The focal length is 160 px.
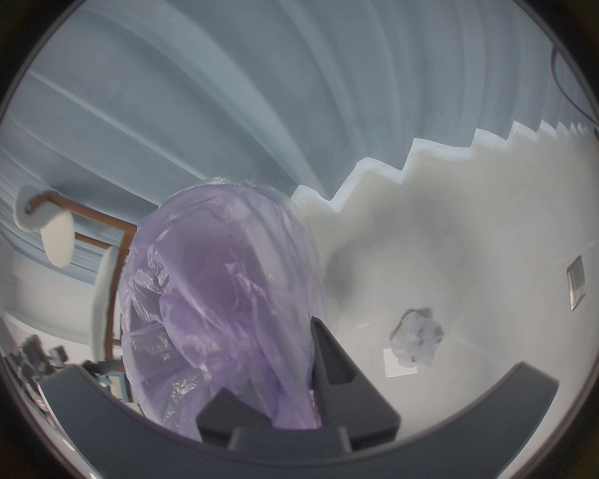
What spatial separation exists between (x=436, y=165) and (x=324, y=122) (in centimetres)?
32.2

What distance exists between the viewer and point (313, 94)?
22.4cm

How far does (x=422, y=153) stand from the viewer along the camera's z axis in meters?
0.352

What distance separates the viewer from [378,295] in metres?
0.331

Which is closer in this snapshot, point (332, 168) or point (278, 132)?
point (278, 132)

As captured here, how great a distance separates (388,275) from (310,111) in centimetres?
37.3

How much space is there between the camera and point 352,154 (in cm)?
38.2

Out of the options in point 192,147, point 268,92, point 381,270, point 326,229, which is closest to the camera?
point 268,92

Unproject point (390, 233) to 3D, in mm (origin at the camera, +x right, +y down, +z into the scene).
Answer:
(225, -17, 361)

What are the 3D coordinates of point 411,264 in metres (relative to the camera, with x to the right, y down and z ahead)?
(0.254, 0.054, 0.312)

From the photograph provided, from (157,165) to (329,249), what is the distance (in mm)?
514

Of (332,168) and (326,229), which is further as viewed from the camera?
(326,229)

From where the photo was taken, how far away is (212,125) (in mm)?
257

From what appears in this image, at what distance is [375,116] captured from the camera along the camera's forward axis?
0.288 m

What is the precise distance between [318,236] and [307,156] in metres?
0.229

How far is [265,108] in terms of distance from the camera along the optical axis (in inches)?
8.96

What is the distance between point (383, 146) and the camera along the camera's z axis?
363 mm

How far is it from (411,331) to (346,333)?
0.147 m

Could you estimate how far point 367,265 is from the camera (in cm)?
36.8

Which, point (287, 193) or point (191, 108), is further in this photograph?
point (287, 193)

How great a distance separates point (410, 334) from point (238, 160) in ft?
1.678

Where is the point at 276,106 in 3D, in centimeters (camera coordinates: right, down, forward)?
(-3.5, -22.2, 22.0)

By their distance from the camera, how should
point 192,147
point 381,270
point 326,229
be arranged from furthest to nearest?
1. point 326,229
2. point 381,270
3. point 192,147
